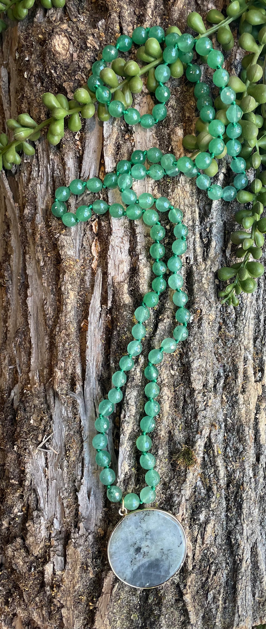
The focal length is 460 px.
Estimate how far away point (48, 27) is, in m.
0.217
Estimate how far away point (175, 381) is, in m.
0.228
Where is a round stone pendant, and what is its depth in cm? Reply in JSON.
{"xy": [147, 548], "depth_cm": 22.0}
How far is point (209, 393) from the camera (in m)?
0.227
